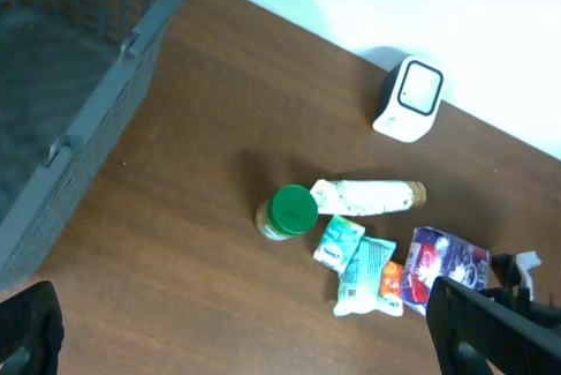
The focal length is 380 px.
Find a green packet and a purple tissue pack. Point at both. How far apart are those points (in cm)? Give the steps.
Green packet: at (358, 289), depth ≈ 55.4 cm
Purple tissue pack: at (444, 255), depth ≈ 57.8 cm
Difference in the image plane ≈ 14.7 cm
Depth difference = 57.8 − 55.4 = 2.4 cm
Distance = √(difference in the image plane² + depth difference²) = √(14.7² + 2.4²) = 14.9 cm
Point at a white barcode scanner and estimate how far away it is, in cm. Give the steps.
Pixel: (412, 82)
Opposite edges: (396, 139), (422, 60)
Size in the image = √((422 − 396)² + (139 − 60)²) = 83 px
Actual size ≈ 14.2 cm
Depth = focal length × actual size / size in the image = 380 × 14.2 / 83 = 65.0 cm
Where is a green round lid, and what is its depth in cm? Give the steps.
Pixel: (293, 207)
Opposite edges: (275, 229), (310, 193)
Size in the image = √((310 − 275)² + (229 − 193)²) = 50 px
Actual size ≈ 6.9 cm
Depth = focal length × actual size / size in the image = 380 × 6.9 / 50 = 52.4 cm
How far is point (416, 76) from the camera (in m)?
0.644
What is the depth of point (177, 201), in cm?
55.1
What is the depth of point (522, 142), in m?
0.787
